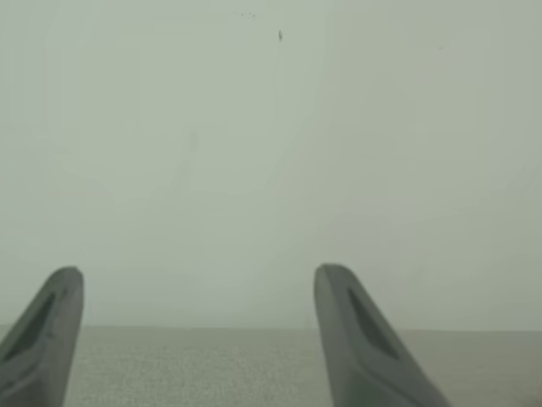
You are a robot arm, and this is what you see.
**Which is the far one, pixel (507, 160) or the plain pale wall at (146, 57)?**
pixel (507, 160)

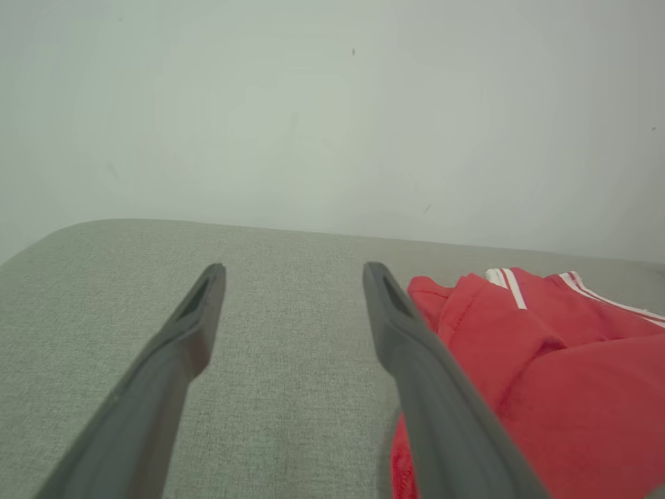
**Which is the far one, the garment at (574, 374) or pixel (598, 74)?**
pixel (598, 74)

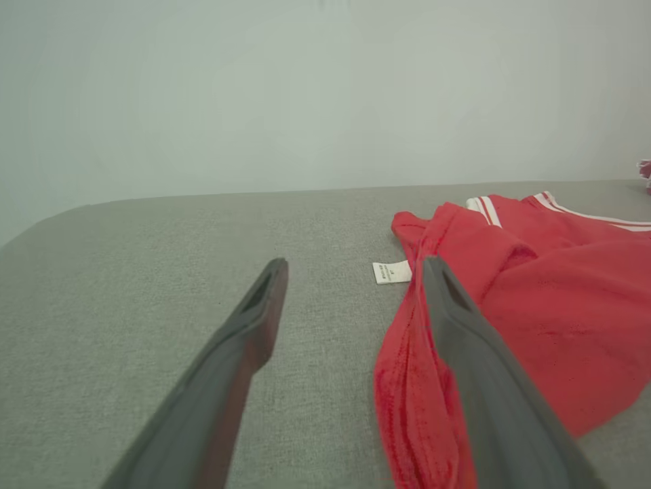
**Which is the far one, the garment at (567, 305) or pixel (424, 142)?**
pixel (424, 142)

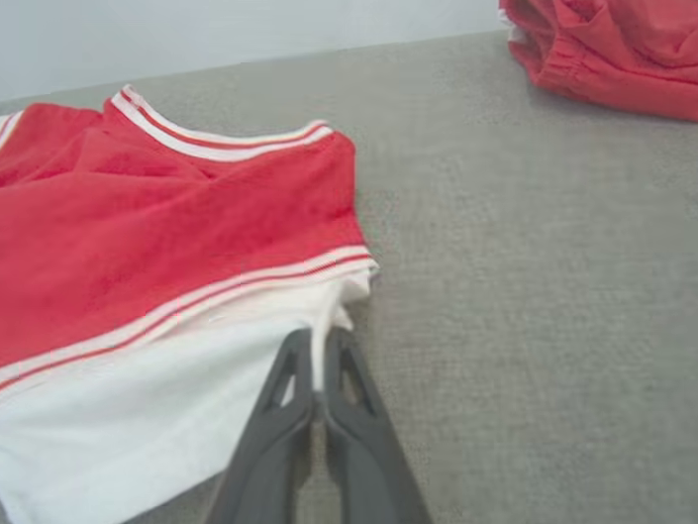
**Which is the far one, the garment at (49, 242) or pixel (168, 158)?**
pixel (168, 158)

